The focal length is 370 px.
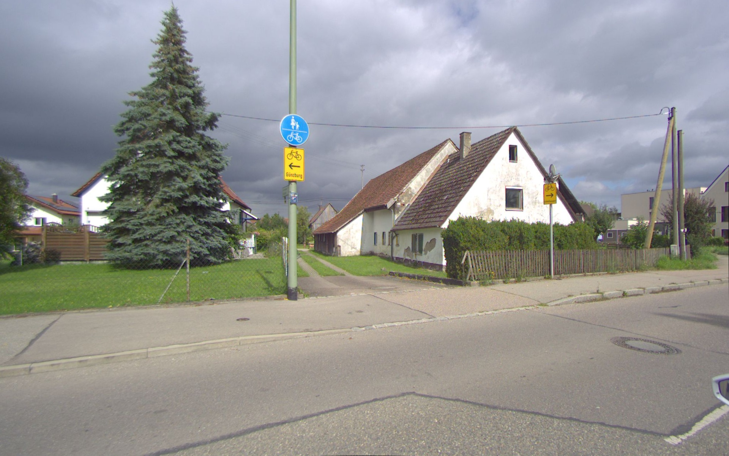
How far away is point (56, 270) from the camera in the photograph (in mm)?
15939

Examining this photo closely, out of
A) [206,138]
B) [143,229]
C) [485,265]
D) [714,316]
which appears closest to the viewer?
[714,316]

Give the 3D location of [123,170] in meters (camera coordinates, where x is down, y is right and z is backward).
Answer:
(-2.55, -10.65, -16.35)

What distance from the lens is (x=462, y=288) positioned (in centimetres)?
902

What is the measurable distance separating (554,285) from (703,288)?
14.3 ft

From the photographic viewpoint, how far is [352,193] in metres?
46.6

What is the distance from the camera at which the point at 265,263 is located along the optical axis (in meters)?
19.3

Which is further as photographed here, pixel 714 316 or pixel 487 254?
pixel 487 254

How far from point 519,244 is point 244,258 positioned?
1569 centimetres

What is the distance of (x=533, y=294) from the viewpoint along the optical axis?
8.32m

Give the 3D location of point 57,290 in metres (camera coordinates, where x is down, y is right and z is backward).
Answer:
(1.55, -8.35, -10.07)

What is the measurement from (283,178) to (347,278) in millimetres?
6392

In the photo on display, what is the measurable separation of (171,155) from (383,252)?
50.8 feet

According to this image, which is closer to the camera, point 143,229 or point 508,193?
point 143,229

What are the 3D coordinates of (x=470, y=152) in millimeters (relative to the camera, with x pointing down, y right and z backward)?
(-4546, 6229, -22611)

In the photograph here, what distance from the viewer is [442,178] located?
76.5ft

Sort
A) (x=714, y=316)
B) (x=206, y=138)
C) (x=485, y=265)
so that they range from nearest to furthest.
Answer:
(x=714, y=316) → (x=485, y=265) → (x=206, y=138)

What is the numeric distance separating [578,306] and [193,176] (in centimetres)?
1592

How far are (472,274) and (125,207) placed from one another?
49.8 feet

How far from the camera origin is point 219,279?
12264 millimetres

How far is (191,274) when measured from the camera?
14.1 metres

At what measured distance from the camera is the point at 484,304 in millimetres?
7409

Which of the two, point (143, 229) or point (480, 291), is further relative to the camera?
point (143, 229)
